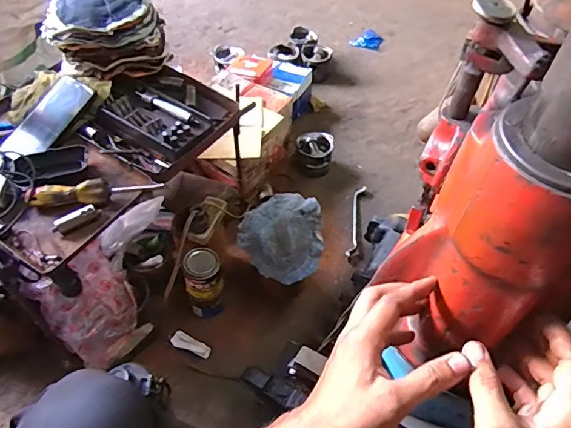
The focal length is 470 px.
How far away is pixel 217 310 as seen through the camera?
38.28 inches

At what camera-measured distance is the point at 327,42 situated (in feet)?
5.244

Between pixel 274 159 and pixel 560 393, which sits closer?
pixel 560 393

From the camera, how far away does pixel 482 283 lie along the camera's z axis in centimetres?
35.4

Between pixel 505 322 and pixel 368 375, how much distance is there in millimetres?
130

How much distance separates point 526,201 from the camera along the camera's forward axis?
28.2 centimetres

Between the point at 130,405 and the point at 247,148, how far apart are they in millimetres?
657

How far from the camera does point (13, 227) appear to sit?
643 mm

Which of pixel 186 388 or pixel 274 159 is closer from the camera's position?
pixel 186 388

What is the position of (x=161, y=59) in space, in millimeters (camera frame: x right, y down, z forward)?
(-228, -284, 859)

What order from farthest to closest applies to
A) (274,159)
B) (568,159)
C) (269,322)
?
(274,159)
(269,322)
(568,159)

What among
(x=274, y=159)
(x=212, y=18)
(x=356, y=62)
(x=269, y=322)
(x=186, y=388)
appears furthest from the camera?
(x=212, y=18)

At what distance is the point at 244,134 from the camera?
1027mm

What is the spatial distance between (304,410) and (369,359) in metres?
0.063

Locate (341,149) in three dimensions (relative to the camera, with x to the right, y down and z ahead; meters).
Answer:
(0.150, -0.175, 1.288)

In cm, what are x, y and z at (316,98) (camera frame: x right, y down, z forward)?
(9.0, -34.5, 142.7)

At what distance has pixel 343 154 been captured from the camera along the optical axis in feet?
4.197

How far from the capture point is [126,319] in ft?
2.760

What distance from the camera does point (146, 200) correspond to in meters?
0.942

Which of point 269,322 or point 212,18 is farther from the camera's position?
point 212,18

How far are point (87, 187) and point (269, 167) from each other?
60.5 cm

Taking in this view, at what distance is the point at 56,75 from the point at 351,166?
736mm

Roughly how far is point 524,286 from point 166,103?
620 millimetres
